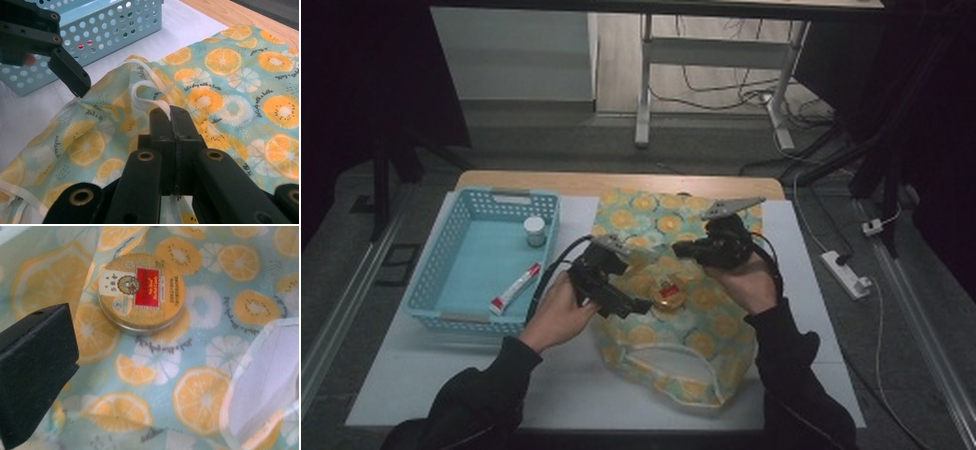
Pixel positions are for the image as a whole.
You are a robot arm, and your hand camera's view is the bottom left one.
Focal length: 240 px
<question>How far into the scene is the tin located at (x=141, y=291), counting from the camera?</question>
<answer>approximately 19.2 cm</answer>
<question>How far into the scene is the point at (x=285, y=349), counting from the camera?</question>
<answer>approximately 21.3 cm</answer>
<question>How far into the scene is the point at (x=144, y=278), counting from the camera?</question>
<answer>approximately 19.8 cm</answer>
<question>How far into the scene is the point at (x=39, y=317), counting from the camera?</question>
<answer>approximately 7.8 cm</answer>
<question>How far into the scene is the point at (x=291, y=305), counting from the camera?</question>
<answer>approximately 22.6 cm</answer>
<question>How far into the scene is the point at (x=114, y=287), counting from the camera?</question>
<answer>approximately 19.1 cm</answer>
